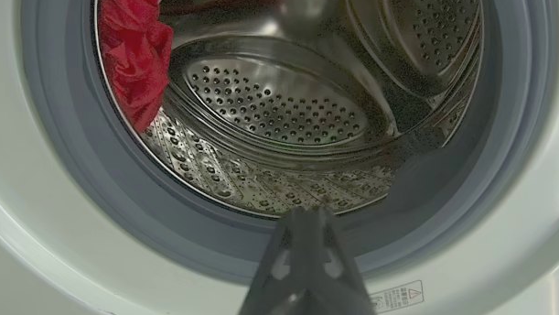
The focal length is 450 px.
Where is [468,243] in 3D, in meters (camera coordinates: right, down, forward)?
(0.149, 0.068, 0.342)

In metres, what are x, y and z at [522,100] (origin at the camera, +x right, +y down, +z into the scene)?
(0.157, -0.037, 0.283)

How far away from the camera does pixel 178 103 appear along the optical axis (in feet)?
2.414

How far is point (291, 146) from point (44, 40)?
49.7 centimetres

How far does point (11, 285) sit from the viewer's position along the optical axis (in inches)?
15.46

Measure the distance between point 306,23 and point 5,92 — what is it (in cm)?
43.3

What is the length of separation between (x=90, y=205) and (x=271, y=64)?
1.322 ft

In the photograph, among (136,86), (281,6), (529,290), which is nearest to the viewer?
(529,290)

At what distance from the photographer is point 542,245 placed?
328 mm

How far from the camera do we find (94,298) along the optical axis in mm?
397

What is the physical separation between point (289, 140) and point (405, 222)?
1.397ft

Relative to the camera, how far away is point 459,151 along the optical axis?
0.336 meters

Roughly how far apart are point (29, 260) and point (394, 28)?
0.526m

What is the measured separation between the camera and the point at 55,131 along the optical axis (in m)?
0.337

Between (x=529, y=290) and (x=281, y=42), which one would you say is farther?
(x=281, y=42)

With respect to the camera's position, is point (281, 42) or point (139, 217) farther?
point (281, 42)

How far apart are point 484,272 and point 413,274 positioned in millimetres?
57

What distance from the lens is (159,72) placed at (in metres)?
0.443

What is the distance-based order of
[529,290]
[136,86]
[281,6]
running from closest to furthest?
1. [529,290]
2. [136,86]
3. [281,6]

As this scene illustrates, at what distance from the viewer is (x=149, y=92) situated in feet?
1.431

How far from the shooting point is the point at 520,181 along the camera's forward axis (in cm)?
31.2

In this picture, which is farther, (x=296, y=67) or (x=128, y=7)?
(x=296, y=67)

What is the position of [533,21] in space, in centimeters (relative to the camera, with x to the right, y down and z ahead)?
(15.1, -8.1, 26.3)
